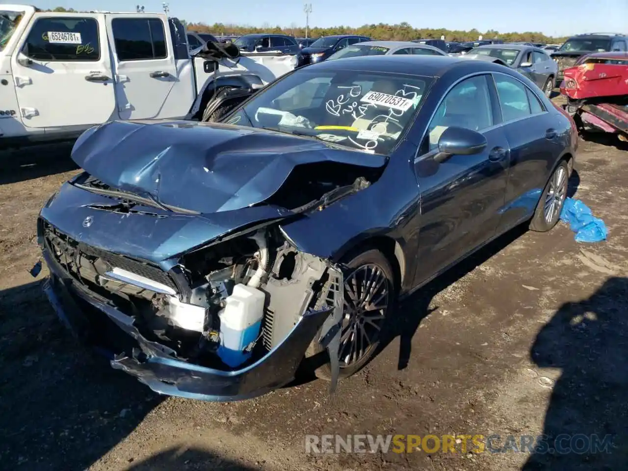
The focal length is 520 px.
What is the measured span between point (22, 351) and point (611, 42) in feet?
59.9

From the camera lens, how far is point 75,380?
9.98 feet

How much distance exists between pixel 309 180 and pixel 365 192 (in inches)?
13.0

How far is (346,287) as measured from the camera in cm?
282

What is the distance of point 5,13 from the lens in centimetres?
678

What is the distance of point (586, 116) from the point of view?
9.84 meters

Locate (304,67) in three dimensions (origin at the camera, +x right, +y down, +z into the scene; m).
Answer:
(-0.08, -1.43, 4.39)

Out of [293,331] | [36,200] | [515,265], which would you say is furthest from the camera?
[36,200]

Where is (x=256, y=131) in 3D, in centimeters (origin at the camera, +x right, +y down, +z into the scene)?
(-37, -67, 332)

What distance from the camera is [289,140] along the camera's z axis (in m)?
3.08

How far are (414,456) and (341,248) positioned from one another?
1.12 m

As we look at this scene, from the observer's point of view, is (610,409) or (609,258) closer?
(610,409)

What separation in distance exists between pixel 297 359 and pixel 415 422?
2.65 ft

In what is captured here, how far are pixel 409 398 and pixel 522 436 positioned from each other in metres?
0.63

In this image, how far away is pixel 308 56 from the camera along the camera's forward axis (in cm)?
1712

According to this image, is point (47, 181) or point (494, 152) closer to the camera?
point (494, 152)

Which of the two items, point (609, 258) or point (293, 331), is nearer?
point (293, 331)

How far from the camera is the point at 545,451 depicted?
8.84 feet

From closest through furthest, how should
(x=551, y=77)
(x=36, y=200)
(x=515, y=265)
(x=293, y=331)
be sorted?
(x=293, y=331) < (x=515, y=265) < (x=36, y=200) < (x=551, y=77)

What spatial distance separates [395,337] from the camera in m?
3.62

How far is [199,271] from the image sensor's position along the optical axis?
2.65 meters

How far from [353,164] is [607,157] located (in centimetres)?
849

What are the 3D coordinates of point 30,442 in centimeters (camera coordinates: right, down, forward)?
(-143, 104, 260)
